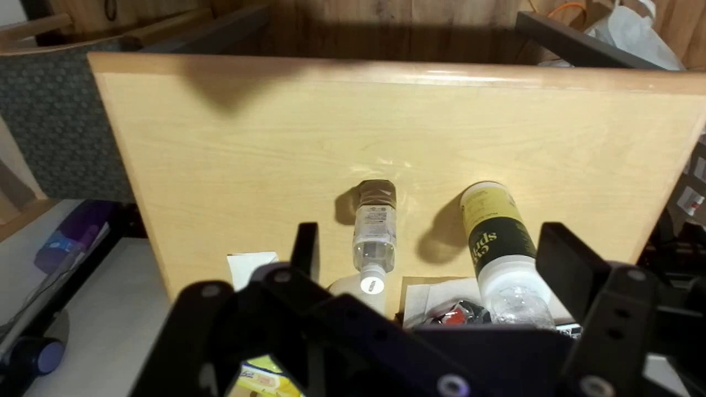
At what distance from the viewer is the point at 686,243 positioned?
4.995 ft

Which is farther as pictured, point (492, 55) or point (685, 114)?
point (492, 55)

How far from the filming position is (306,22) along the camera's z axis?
4.293 ft

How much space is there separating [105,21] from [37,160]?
1.887 feet

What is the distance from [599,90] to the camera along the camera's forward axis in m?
0.559

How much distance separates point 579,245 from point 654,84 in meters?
0.557

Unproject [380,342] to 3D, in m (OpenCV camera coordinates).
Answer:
(0.005, 0.029, 0.083)

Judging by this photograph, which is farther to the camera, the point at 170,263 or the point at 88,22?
the point at 88,22

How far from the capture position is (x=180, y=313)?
0.098 meters

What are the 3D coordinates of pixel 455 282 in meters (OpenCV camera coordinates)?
(0.187, 0.157, 0.761)

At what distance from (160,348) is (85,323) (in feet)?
5.004

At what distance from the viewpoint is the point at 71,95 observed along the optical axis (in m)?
0.952

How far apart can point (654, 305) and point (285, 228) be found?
663 millimetres

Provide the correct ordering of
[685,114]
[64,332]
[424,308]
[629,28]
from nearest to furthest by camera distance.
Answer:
[685,114] < [424,308] < [629,28] < [64,332]

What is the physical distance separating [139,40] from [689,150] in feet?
3.732

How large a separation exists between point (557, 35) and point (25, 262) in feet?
5.428

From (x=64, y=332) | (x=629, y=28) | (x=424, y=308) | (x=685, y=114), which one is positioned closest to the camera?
(x=685, y=114)

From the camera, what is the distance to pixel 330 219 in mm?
710

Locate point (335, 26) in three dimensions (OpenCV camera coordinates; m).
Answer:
(-0.067, -0.559, 1.309)

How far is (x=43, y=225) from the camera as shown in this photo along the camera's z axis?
132.8 cm

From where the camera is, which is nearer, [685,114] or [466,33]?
[685,114]

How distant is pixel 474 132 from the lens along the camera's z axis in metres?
0.605

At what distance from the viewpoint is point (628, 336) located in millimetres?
85
